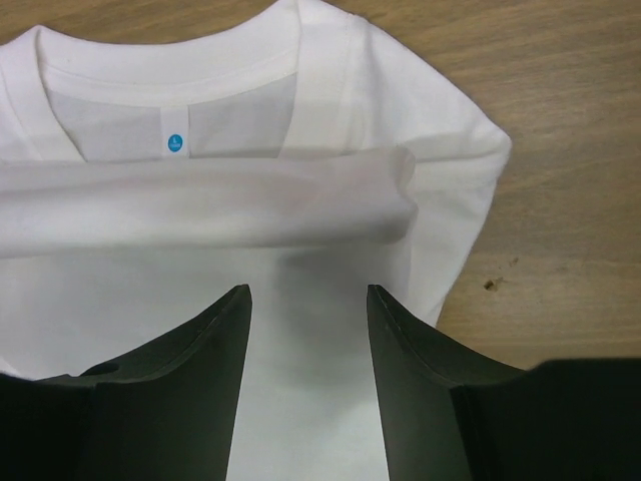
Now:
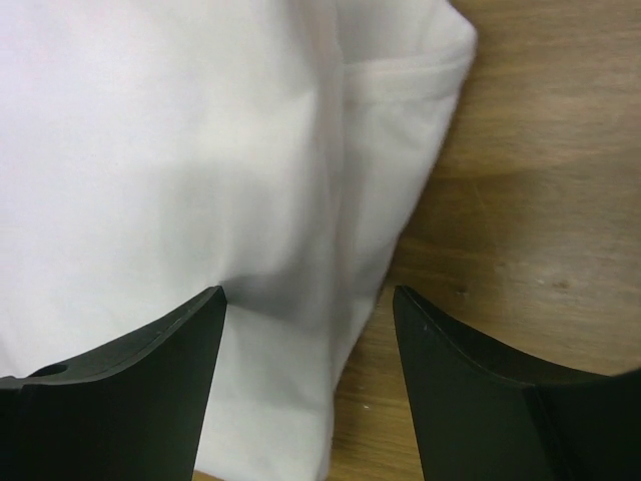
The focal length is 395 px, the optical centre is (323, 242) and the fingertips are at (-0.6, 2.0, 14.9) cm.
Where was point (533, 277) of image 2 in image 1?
[534, 272]
